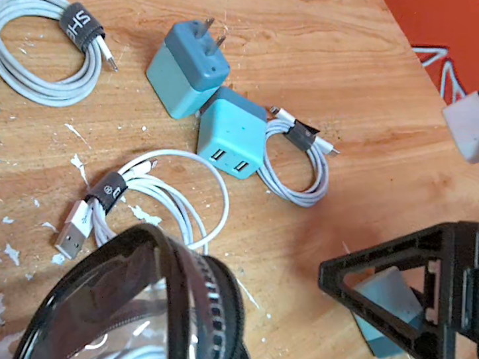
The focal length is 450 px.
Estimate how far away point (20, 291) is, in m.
0.20
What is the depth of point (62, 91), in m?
0.25
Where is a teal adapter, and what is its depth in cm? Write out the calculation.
Position in the image: (234, 118)
Edge pixels: (216, 167), (252, 102)
Span in pixels = √((252 − 216)² + (167 − 102)²) = 74 px
Physical span ≈ 5.1 cm
Distance from the camera = focal length × physical span / span in pixels = 450 × 5.1 / 74 = 31.0 cm
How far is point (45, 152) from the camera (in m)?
0.24
